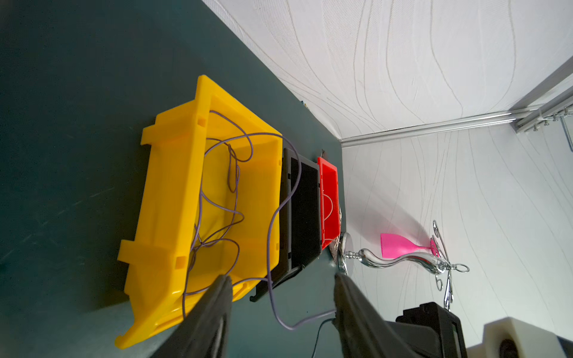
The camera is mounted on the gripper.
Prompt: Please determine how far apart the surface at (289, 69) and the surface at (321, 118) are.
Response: Around 273 mm.

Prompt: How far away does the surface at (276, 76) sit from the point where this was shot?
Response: Around 408 mm.

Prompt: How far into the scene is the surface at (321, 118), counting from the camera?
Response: Around 677 mm.

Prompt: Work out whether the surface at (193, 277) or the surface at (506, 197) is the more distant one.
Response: The surface at (506, 197).

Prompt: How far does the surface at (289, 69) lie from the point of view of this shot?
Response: Around 431 mm.

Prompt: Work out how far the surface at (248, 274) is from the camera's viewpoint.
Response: Around 221 mm.

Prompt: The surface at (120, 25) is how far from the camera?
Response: Around 173 mm.

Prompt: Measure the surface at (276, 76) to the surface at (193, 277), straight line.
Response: Around 356 mm.

